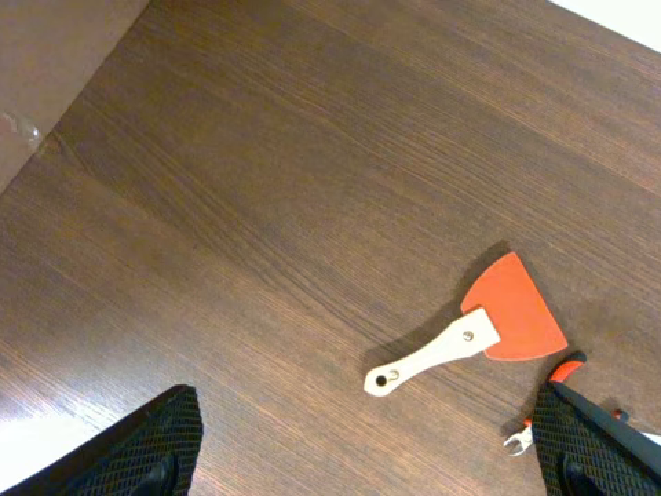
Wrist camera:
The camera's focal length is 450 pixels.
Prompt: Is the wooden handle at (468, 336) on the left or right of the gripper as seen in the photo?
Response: Right

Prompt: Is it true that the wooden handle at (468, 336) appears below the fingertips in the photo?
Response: No

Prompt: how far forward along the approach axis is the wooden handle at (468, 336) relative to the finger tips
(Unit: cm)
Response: 26.6cm

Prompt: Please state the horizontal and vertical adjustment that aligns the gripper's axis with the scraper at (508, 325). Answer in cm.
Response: Right: 12.7cm / down: 17.3cm

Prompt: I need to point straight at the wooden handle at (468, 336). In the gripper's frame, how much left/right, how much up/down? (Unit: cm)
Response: Right: 9.0cm / down: 18.2cm

